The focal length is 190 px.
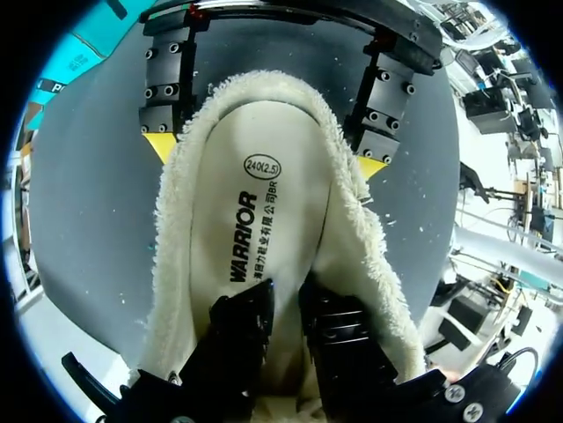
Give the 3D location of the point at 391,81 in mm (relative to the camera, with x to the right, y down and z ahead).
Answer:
(41, -52, 49)

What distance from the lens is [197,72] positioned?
9.0 centimetres

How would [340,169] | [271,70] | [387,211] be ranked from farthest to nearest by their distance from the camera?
[387,211] → [271,70] → [340,169]

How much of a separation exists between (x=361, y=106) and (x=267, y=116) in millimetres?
45

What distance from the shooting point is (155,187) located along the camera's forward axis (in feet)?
0.326

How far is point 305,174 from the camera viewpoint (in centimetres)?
8.9

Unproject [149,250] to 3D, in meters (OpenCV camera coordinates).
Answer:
(-0.097, 0.024, 0.105)

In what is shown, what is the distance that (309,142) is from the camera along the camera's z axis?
85mm

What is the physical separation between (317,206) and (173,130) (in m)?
0.077

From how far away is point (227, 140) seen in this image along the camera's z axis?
82 millimetres

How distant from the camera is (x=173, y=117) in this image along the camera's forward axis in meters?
0.061

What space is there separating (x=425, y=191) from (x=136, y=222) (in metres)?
0.228

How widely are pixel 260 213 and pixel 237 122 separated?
0.154ft

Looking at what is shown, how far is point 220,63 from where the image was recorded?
0.299 ft

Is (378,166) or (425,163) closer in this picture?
(378,166)

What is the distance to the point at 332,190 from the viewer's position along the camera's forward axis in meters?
0.087

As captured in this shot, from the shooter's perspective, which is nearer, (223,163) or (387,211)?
(223,163)

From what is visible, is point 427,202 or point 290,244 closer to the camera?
point 290,244

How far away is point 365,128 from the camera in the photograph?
0.065m

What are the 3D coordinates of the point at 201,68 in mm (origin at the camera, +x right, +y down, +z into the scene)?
(-60, -105, 90)

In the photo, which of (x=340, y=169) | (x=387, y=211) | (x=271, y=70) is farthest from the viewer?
(x=387, y=211)

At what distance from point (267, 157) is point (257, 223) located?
0.033 m
